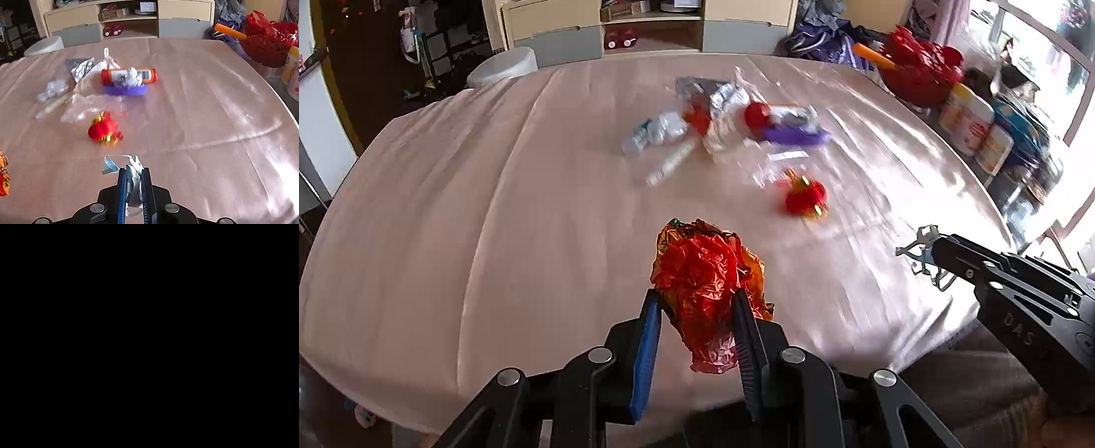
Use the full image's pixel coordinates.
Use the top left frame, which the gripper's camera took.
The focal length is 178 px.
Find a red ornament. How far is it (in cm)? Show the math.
Pixel: (103, 129)
Edges: (95, 118), (112, 143)
Span in pixels = sqrt((112 - 95)^2 + (143 - 118)^2) = 30 px
Physical span: about 4.0 cm
Distance from the camera = focal length * physical span / span in pixels = 178 * 4.0 / 30 = 23.7 cm
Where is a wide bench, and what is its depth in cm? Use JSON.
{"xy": [204, 103], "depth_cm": 27.1}
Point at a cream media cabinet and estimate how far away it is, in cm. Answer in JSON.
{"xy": [129, 17], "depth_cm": 131.7}
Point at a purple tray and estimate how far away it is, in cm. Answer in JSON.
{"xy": [125, 90], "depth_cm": 25.0}
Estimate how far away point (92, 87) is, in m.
0.30
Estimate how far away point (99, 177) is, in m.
0.20
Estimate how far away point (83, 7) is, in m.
1.20
